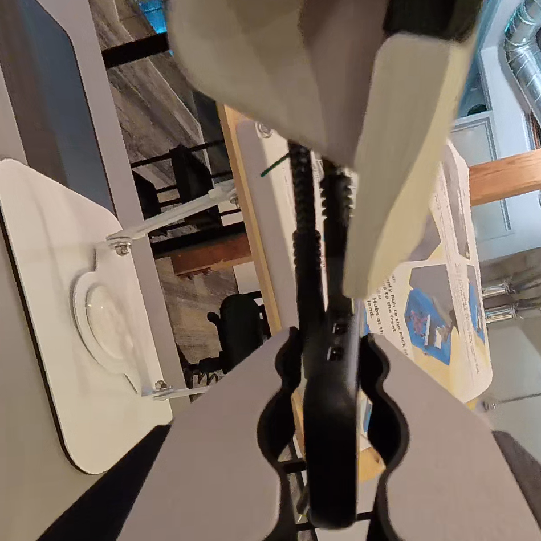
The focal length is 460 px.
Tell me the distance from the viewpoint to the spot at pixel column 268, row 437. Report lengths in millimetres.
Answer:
91
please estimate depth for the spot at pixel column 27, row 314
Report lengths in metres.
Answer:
0.330
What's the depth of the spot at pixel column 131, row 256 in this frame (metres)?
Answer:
0.502
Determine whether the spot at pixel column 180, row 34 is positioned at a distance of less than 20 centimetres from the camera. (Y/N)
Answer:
Y.
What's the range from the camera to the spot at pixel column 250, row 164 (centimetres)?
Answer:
34.7
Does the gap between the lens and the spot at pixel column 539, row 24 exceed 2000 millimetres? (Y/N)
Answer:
Y.
